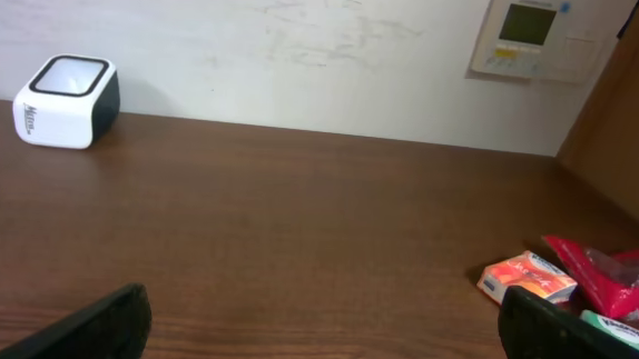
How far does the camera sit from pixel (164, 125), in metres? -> about 0.568 metres
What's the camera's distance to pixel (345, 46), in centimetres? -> about 57.0 centimetres
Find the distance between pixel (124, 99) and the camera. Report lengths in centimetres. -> about 58.0 centimetres
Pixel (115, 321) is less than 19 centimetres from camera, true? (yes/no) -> yes
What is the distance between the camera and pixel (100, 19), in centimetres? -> about 51.9 centimetres
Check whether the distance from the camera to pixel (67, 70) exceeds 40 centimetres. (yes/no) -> yes
